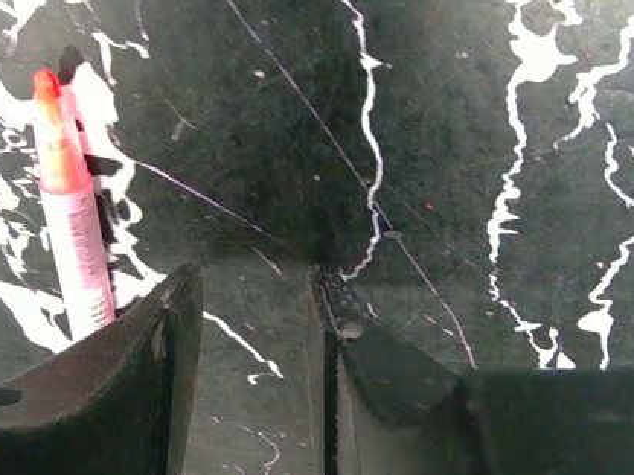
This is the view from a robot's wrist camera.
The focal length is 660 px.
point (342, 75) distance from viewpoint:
4.8in
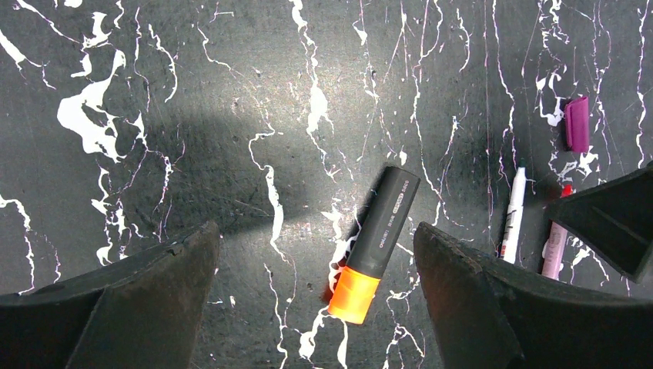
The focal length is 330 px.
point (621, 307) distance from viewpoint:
1.8in
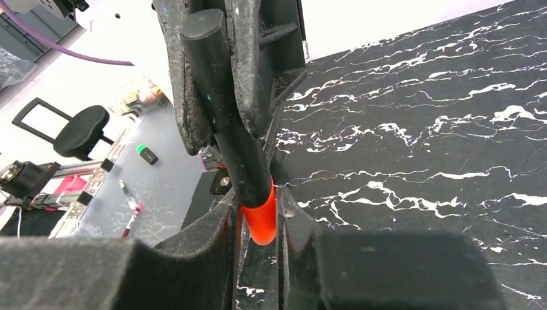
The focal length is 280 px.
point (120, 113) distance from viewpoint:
37.3in
